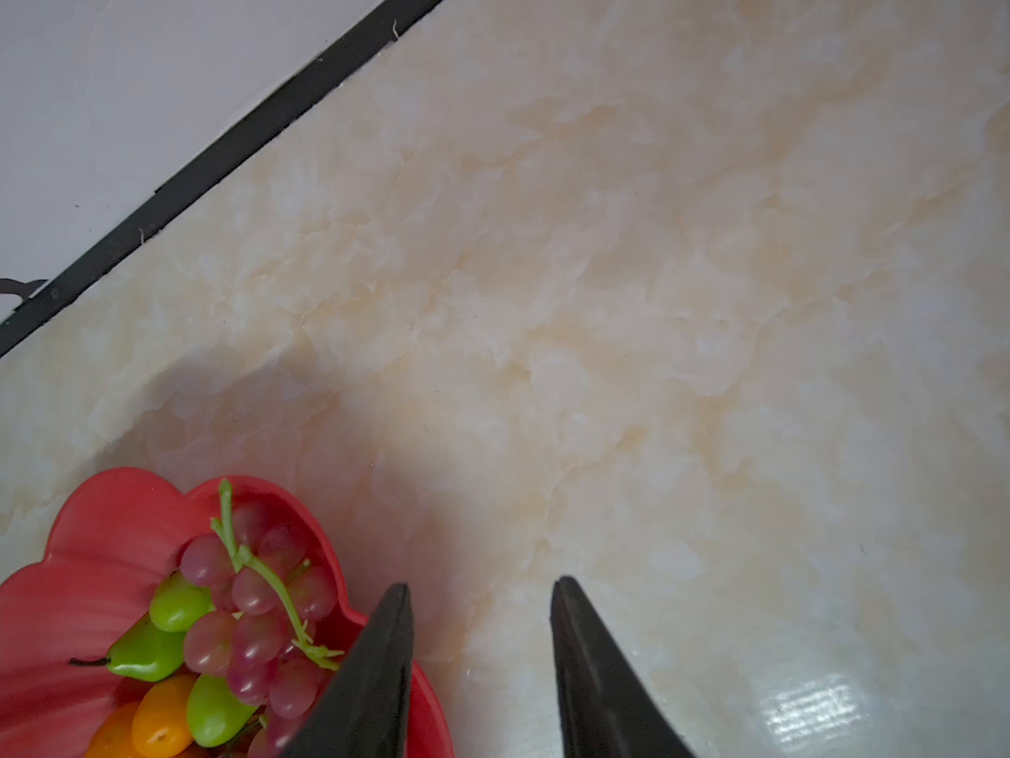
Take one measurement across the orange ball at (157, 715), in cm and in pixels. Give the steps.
Physical span ≈ 2.6 cm
Edges: (135, 714), (186, 717)
Span in the image = √((186 − 135)² + (717 − 714)²) = 51 px
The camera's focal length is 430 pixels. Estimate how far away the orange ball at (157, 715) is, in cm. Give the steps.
Distance from the camera = focal length × physical span ÷ span in the image = 430 × 2.6 ÷ 51 = 21.9 cm
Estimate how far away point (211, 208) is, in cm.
24.7
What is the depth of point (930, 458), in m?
0.160
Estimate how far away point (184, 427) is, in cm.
24.4
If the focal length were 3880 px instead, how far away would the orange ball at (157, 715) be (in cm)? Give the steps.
Distance from the camera = focal length × physical span ÷ span in the image = 3880 × 2.6 ÷ 51 = 197.8 cm
